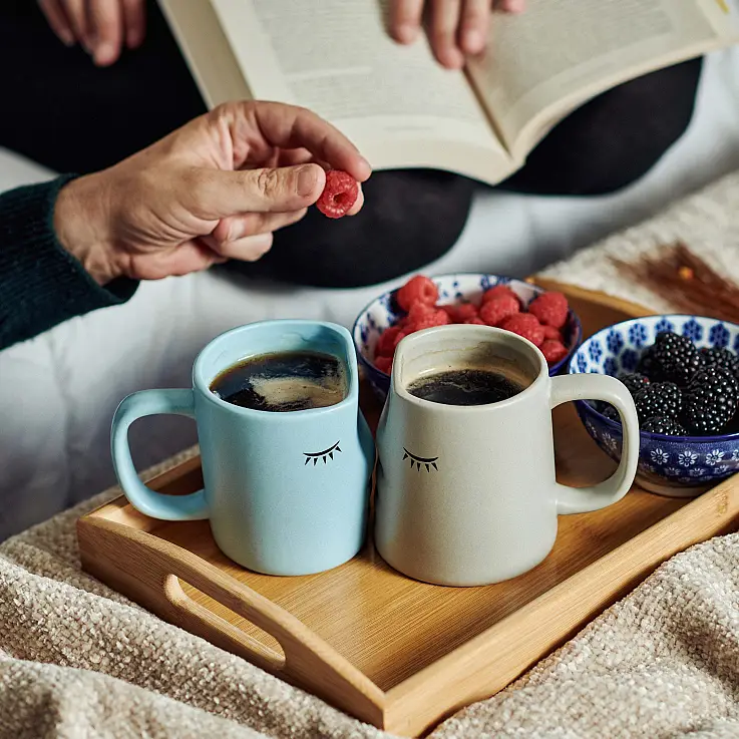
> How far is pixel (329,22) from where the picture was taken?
About 0.94 m.
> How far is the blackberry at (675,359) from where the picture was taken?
About 0.78 m.
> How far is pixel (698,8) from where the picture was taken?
About 0.96 m.
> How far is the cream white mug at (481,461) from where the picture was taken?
About 0.66 m.
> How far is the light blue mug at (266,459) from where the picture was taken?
About 0.66 m.
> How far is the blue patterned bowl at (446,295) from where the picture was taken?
About 0.87 m.
